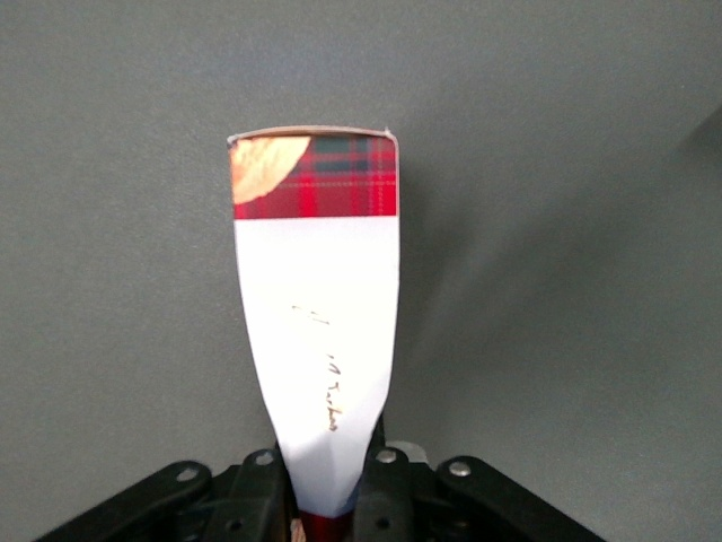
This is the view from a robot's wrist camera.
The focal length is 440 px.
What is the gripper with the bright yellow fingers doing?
The gripper's fingers are black, not yellow, and they are at the lower end of the box.
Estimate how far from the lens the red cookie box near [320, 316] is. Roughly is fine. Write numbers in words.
Eleven centimetres
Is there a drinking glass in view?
No, there isn't.
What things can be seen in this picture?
A box with white and red plaid sides, black gripper fingers with screws, and a plain grey surface.
